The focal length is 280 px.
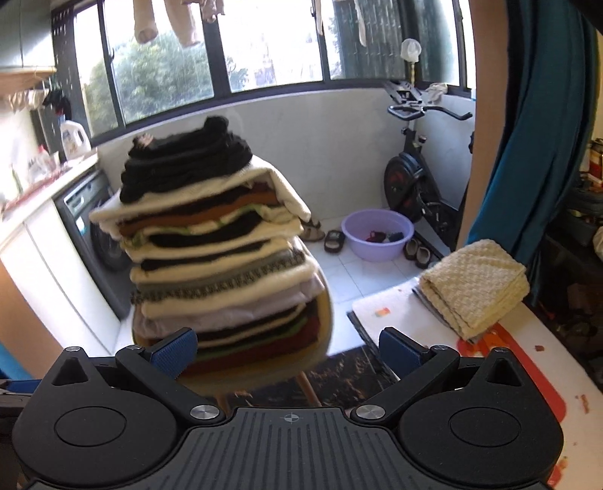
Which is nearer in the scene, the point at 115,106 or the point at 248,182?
the point at 248,182

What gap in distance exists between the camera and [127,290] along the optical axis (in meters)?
1.577

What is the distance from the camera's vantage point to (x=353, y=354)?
1.138 m

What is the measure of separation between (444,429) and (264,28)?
2114 mm

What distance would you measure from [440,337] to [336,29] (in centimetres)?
205.0

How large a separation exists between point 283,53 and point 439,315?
1.851 m

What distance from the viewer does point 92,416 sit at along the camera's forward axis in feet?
0.150

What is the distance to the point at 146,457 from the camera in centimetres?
3.9

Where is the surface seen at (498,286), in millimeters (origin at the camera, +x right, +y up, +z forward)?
(561, -69, 591)

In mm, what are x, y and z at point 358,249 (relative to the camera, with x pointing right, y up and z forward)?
(436, 66, 1667)

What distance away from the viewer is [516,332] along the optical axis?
54.4 centimetres

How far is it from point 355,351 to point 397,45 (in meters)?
2.216

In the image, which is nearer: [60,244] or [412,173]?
[60,244]

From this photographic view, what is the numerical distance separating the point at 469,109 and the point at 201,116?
5.504ft

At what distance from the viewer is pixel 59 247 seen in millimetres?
1018

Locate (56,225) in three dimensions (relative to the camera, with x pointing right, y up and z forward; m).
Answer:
(-1.105, 0.166, 1.014)

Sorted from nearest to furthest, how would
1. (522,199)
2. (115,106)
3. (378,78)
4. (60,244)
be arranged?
1. (522,199)
2. (60,244)
3. (115,106)
4. (378,78)

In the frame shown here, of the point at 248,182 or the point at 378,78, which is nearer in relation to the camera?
the point at 248,182

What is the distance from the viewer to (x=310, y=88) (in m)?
1.699

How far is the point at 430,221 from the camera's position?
61.31 inches

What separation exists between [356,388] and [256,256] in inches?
27.82

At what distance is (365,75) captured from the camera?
5.700 feet

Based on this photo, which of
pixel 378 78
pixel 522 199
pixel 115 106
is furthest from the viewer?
pixel 378 78
